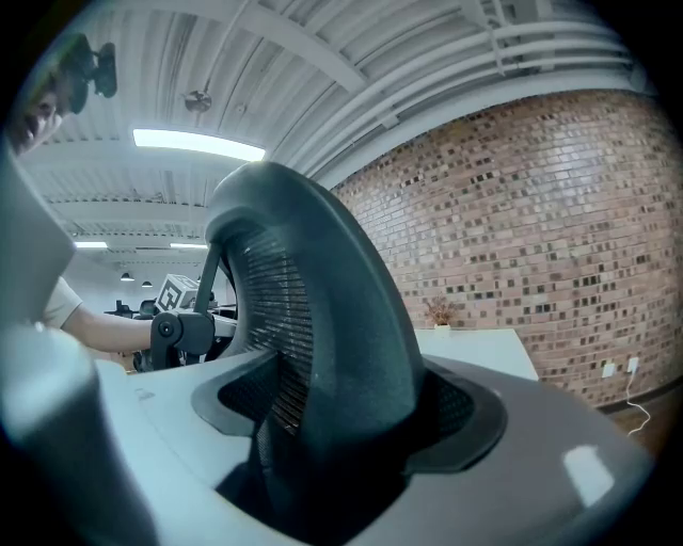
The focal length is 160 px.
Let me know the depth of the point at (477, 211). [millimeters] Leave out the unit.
854
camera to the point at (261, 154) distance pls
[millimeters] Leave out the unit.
1171
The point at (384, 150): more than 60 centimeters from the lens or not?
yes
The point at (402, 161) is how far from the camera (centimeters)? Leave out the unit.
121.3
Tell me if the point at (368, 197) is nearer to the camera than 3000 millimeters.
yes
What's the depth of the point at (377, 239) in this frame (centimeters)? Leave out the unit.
142.2
